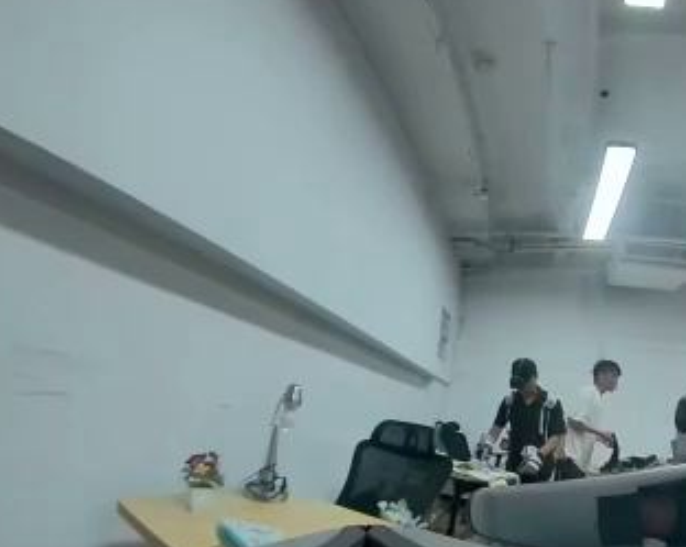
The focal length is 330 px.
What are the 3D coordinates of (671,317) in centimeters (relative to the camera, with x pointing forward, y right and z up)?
(298.7, 398.7, -28.1)

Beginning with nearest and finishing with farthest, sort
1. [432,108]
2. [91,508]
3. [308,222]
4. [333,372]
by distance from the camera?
1. [91,508]
2. [308,222]
3. [333,372]
4. [432,108]

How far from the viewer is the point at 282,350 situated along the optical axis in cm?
148.7

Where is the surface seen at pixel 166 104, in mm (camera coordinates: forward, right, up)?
(891, -496, 501)

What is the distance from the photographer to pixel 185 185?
3.108 ft

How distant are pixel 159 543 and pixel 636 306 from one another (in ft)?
16.002

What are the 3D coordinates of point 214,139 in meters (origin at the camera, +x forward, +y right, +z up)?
(1.044, -0.405, 0.438)

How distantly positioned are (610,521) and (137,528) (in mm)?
881

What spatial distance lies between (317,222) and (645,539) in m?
1.519

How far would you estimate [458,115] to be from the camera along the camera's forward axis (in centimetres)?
247.0

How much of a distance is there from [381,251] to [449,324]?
2031mm

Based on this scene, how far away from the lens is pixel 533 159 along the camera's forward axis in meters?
2.742

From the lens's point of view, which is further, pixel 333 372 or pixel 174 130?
pixel 333 372

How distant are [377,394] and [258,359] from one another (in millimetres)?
1289

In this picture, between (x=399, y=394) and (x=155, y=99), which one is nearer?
(x=155, y=99)

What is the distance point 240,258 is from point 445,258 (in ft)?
9.498

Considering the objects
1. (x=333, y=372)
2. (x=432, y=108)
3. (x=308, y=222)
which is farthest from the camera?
(x=432, y=108)

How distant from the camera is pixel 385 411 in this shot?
245.7 centimetres

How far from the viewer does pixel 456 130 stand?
8.557 ft

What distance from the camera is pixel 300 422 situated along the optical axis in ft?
5.062

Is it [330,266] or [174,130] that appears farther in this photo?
[330,266]

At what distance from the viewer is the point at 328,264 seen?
159.4cm

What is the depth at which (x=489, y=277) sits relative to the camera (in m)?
4.313
